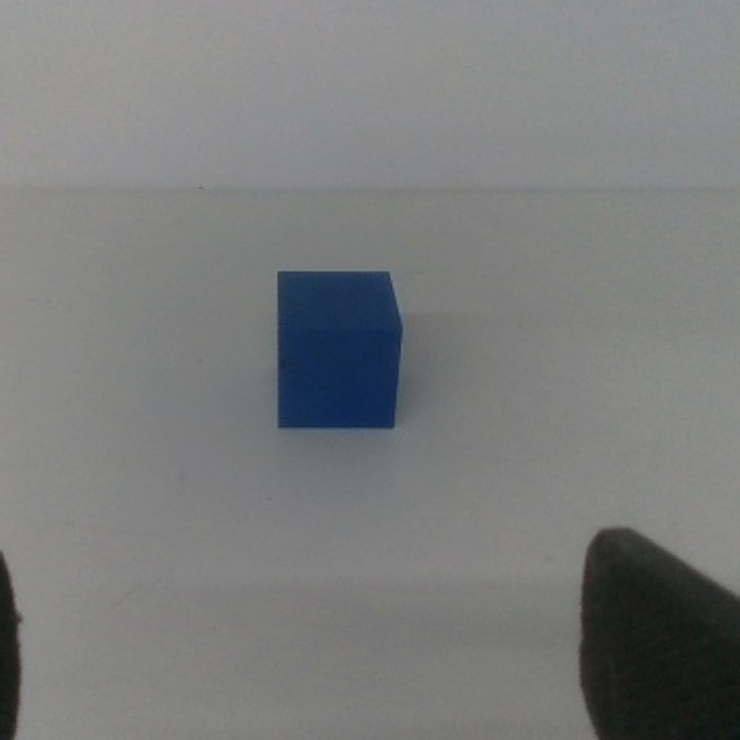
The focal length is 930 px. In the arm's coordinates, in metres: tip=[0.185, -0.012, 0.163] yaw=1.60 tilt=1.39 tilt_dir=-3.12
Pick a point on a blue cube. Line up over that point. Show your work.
Blue cube: pixel (340, 350)
Where the gripper would land: below the image
Error right in the image ~ 0.025 m
Error up in the image ~ 0.235 m
Image right, in the arm's axes = (cos(yaw), sin(yaw)) = (cos(1.60), sin(1.60)) = (-0.029, 1.000)
Image up, in the arm's axes = (-sin(yaw), cos(yaw)) = (-1.000, -0.029)
Move = error right * image right + error up * image up = 0.025 * (-0.029, 1.000) + 0.235 * (-1.000, -0.029) = (-0.236, 0.018) m
New position = tip + move = (0.185, -0.012) + (-0.236, 0.018) = (-0.051, 0.006) m
Length of the move = sqrt((-0.236)**2 + 0.018**2) = 0.237 m
Lined up before the move (within 0.02 m)? 0.237 >= 0.02, so no
